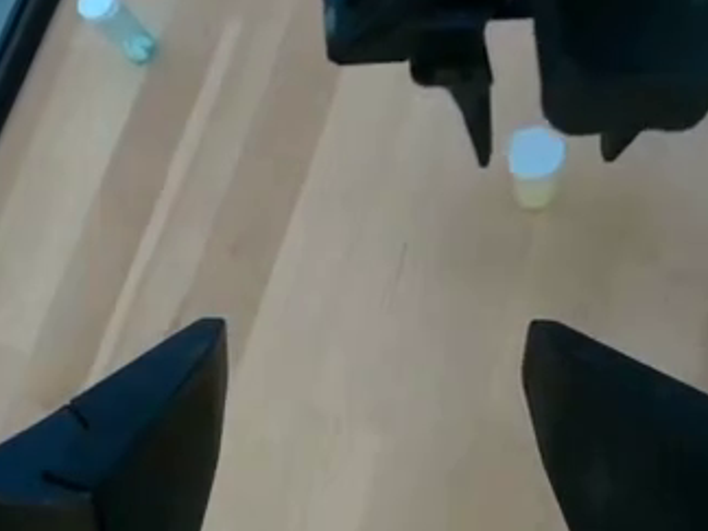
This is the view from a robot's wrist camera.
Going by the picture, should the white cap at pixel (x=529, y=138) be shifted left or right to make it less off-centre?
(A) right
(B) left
B
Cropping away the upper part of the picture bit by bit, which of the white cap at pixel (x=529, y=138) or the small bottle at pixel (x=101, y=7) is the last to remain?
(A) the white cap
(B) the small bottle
A
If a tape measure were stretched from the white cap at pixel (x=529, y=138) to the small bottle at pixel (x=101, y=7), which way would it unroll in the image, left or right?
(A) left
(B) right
A
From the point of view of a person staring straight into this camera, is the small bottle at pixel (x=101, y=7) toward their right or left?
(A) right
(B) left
A
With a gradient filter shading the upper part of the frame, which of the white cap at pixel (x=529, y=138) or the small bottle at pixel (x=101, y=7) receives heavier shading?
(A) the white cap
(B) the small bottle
B
